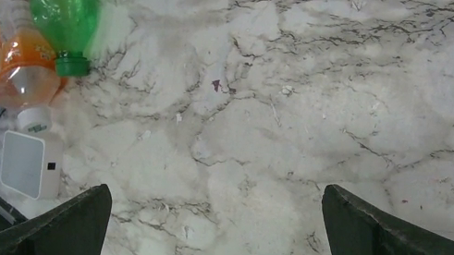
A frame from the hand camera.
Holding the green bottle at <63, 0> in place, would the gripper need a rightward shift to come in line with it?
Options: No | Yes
No
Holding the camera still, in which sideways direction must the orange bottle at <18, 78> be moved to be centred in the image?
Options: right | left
right
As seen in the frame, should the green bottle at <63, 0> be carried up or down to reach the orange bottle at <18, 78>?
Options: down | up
down
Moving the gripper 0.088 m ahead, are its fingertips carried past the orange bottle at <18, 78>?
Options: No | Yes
No
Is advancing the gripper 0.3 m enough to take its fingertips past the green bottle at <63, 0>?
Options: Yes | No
Yes
